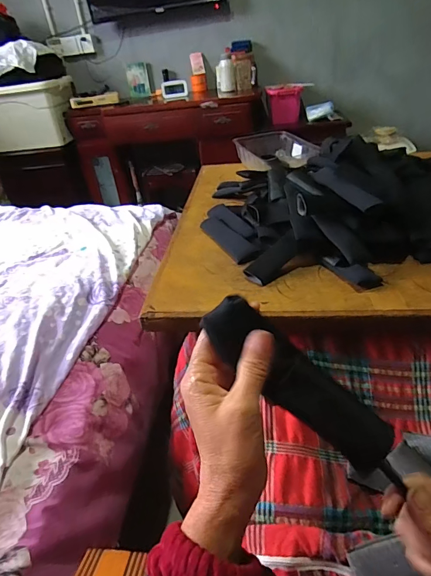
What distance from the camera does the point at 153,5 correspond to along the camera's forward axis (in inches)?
77.13

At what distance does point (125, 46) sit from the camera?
2.10 meters

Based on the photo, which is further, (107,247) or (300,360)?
(107,247)

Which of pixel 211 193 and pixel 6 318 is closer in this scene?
pixel 6 318

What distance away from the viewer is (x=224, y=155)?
6.531 ft

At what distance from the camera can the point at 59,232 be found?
43.81 inches

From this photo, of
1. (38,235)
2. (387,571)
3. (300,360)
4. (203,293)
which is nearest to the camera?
(300,360)

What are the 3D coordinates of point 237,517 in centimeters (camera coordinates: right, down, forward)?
(1.5, 15.3, 24.6)

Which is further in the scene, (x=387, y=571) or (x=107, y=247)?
(x=107, y=247)

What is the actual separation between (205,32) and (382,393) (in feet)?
7.06

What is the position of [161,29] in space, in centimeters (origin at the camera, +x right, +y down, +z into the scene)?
(-29.7, -141.8, 202.5)

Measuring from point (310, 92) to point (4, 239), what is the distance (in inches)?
72.22

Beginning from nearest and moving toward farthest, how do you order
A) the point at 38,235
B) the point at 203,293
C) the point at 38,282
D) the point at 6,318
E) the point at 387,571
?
the point at 387,571 → the point at 203,293 → the point at 6,318 → the point at 38,282 → the point at 38,235

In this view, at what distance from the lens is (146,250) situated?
104.7 cm

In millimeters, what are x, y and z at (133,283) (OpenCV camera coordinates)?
(-208, -11, 932)

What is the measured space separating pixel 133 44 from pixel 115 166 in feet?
2.22

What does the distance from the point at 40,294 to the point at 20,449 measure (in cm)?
36.0

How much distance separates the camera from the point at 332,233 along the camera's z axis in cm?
61.8

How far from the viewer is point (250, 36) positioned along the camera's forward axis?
200.5 centimetres

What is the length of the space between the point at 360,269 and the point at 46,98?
78.32 inches

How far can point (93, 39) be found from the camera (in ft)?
6.83

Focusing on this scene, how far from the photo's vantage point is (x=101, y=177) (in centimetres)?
224.2

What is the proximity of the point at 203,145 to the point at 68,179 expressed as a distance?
97.6 centimetres
